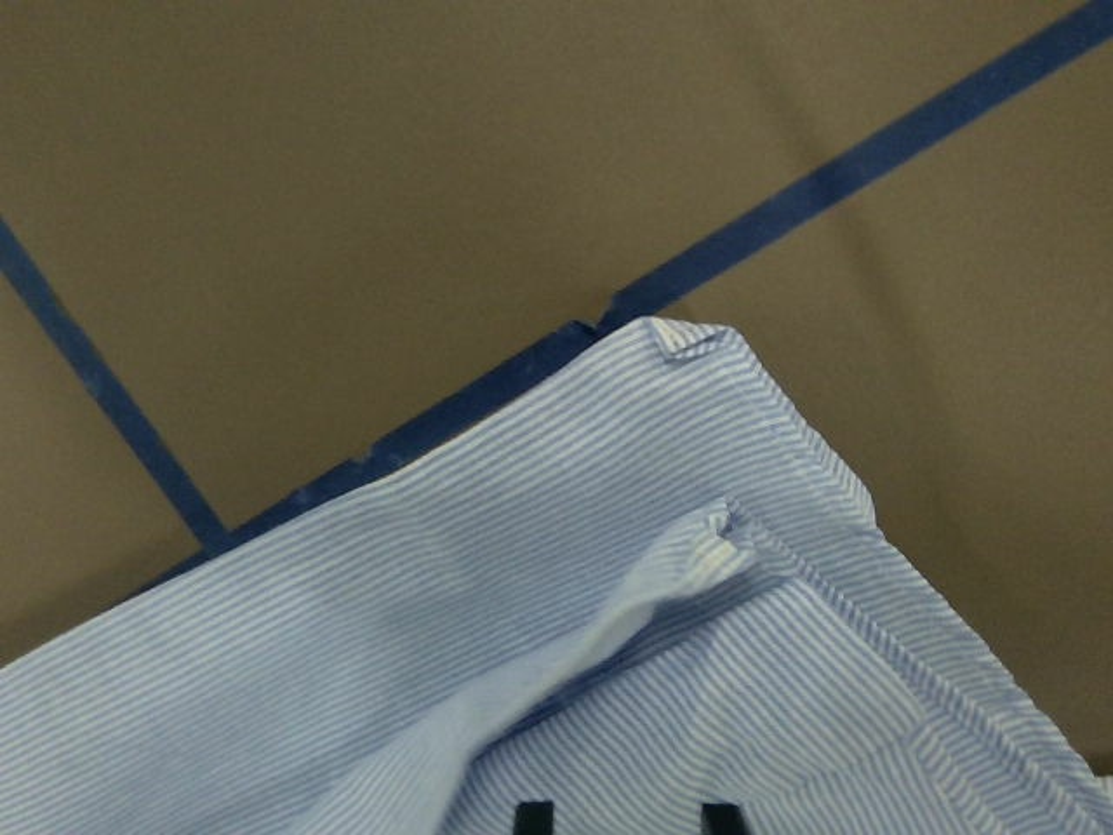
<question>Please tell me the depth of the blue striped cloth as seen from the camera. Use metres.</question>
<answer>0.204 m</answer>
